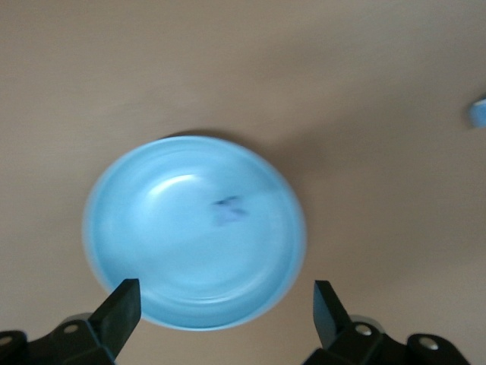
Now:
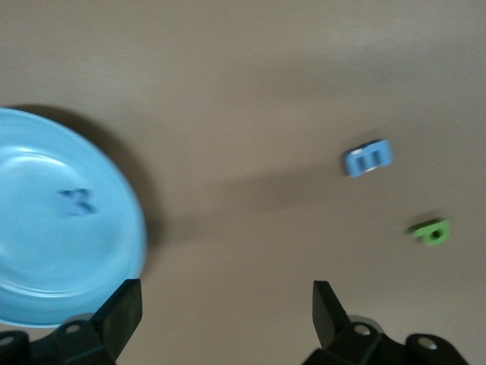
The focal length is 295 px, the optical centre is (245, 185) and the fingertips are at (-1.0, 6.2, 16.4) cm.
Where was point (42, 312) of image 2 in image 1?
[211, 316]
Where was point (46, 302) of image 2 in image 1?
[213, 306]
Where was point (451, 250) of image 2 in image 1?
out of view
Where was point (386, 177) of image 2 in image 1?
out of view
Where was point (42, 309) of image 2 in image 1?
[209, 313]
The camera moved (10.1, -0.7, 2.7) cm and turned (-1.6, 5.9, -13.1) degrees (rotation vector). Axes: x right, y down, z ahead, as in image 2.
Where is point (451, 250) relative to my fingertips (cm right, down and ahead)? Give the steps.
In image 1: out of view, so can't triangulate
Depth by eye ≈ 30.1 cm
Right of the camera ≈ 21.3 cm
Down from the camera ≈ 6.7 cm
Offset = (right, down, depth) - fingertips = (21.3, 6.7, 30.1) - (-1.0, 6.2, 16.4) = (22.3, 0.5, 13.7) cm
If I closed now, would that point be between the fingertips? no
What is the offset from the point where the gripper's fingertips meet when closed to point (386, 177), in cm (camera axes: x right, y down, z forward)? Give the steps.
In image 1: out of view, so can't triangulate
Depth by eye ≈ 27.2 cm
Right of the camera = (x - centre x) · depth / focal length = (386 - 245) · 27.2 / 295 = 13.0 cm
Down from the camera = (y - centre y) · depth / focal length = (177 - 185) · 27.2 / 295 = -0.7 cm
Offset = (right, down, depth) - fingertips = (13.0, -0.7, 27.2) - (-1.0, 6.2, 16.4) = (14.0, -6.9, 10.8) cm
If I closed now, would that point be between the fingertips? no
